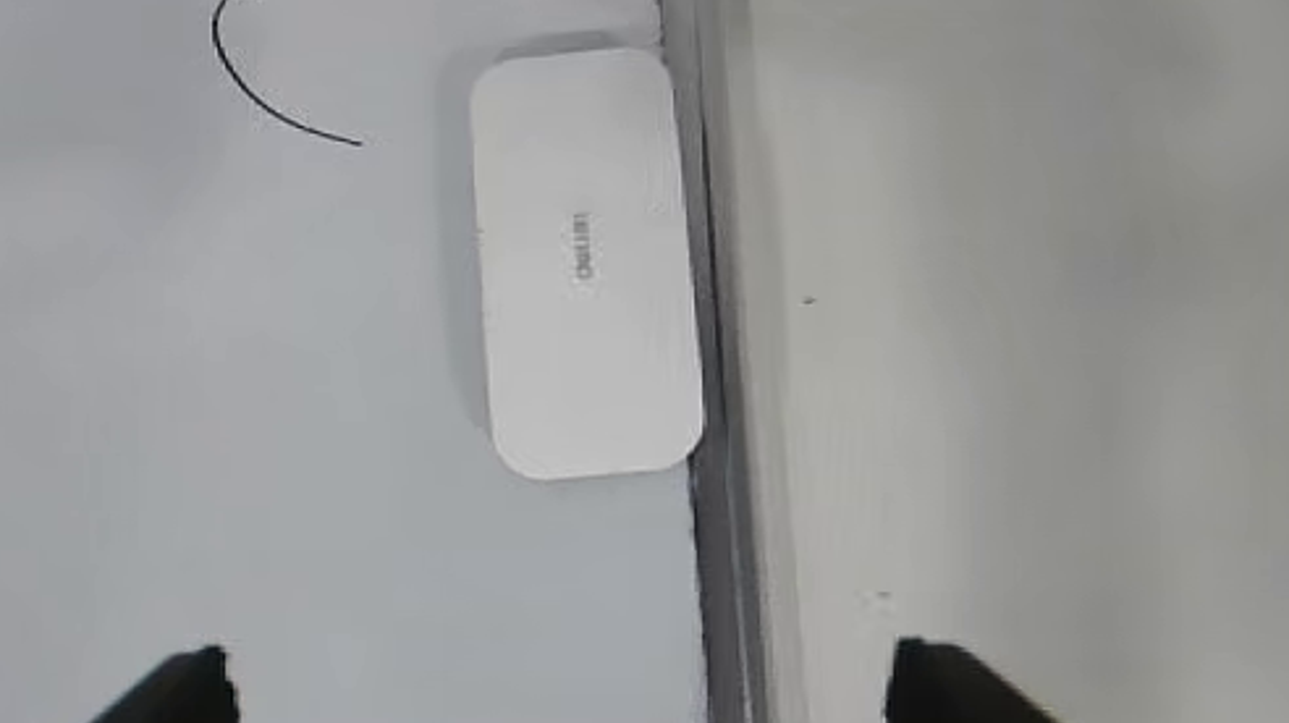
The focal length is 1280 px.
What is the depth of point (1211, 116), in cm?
40.5
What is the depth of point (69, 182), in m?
0.42
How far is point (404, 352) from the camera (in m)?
0.40
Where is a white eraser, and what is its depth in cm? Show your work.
Position in the image: (593, 349)
Edge pixels: (567, 55), (602, 473)
Span in the image = sqrt((602 - 567)**2 + (473 - 55)**2) = 419 px
Physical span ~ 12.8 cm
Depth = focal length * physical span / span in the image = 1280 * 12.8 / 419 = 39.1 cm
